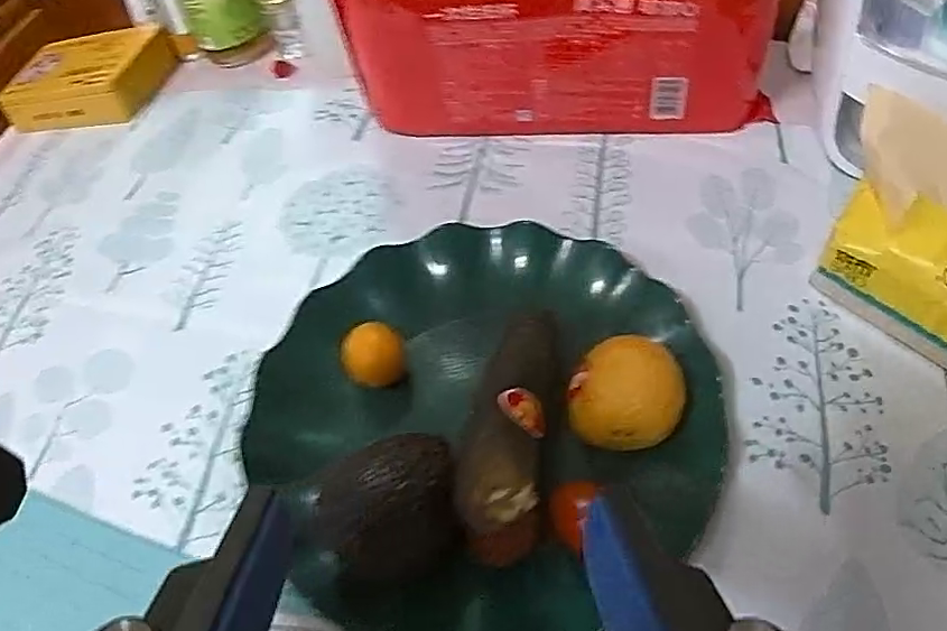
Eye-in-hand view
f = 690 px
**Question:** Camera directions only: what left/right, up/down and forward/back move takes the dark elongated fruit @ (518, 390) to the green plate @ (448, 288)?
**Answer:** Left: 0.031 m, up: 0.051 m, forward: 0.081 m

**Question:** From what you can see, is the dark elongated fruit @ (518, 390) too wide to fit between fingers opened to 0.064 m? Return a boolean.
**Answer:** False

